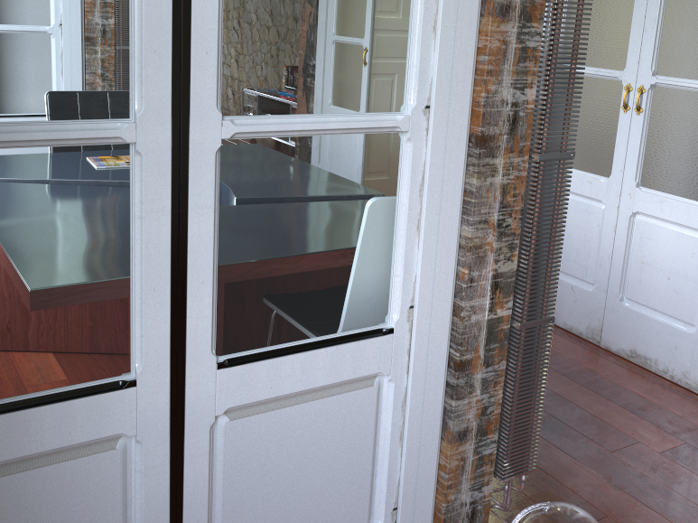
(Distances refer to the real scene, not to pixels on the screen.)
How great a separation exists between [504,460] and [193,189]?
1.05 metres

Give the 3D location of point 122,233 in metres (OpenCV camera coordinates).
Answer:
(-0.38, -0.05, 1.34)

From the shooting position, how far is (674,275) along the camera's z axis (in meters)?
3.16

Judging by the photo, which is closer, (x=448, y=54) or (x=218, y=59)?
(x=218, y=59)

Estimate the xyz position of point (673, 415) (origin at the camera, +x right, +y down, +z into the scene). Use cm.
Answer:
(118, 56, 297)

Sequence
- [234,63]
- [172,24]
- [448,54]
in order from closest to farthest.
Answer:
1. [172,24]
2. [234,63]
3. [448,54]

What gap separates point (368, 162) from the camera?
156cm

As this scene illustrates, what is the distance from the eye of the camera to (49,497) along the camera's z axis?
4.63ft

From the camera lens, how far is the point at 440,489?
1921mm

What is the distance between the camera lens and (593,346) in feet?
11.6

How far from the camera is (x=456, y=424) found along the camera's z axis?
186 cm

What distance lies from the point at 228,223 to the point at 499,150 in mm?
615

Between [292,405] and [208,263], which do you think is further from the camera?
[292,405]

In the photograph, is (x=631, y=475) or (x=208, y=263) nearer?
(x=208, y=263)

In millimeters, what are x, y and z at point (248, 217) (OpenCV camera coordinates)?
(-183, -81, 1457)

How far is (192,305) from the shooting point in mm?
1433

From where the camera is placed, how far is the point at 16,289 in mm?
1275

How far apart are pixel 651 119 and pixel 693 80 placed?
9.2 inches

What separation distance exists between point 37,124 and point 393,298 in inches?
31.5

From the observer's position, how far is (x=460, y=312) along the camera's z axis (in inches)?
69.7

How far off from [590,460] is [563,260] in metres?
1.20

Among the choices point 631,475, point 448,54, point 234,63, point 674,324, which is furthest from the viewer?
point 674,324

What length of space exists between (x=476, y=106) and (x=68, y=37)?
824 millimetres
